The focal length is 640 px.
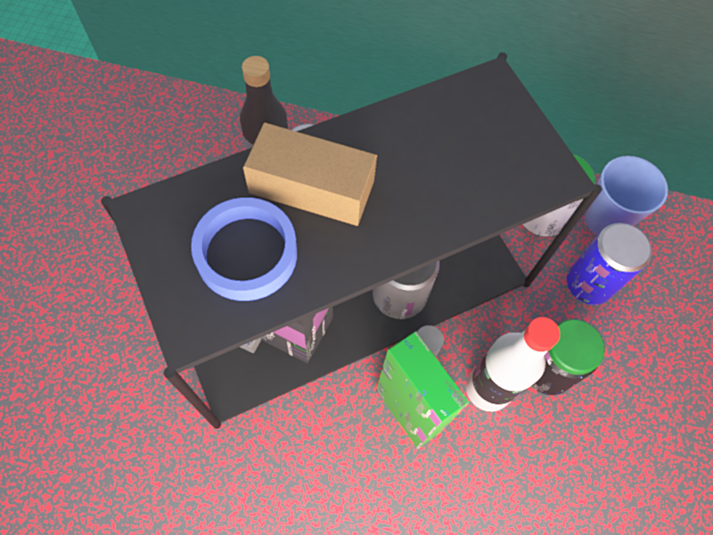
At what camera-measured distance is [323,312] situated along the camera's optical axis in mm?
756

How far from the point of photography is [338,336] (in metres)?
0.829

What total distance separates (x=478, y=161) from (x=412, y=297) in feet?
0.628

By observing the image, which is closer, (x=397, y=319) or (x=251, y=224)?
(x=251, y=224)

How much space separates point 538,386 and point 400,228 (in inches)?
12.60

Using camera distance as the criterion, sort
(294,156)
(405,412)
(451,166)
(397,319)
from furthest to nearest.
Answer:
(397,319) → (405,412) → (451,166) → (294,156)

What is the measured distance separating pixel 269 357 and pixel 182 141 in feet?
1.203

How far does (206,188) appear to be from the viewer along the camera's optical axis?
63.0 cm

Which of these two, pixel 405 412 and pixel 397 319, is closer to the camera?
pixel 405 412

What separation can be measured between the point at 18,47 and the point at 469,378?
2.838 feet

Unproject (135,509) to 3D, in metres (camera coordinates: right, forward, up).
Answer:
(-0.260, 0.746, -0.284)

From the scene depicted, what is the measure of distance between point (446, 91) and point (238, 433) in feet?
1.555

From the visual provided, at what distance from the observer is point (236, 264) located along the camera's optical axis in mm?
598

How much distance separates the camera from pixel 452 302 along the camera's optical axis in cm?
85.4

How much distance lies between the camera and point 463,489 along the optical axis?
2.523ft

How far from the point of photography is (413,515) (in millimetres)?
755

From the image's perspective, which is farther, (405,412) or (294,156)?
(405,412)

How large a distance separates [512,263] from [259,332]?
43.8 centimetres

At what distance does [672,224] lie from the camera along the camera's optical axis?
929 mm

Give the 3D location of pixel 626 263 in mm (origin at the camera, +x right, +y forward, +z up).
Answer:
(324, 764, 5)

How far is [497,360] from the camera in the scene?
0.682m

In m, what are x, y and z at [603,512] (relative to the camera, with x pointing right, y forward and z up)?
(0.297, 0.765, -0.294)

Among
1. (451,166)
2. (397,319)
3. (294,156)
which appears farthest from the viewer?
(397,319)
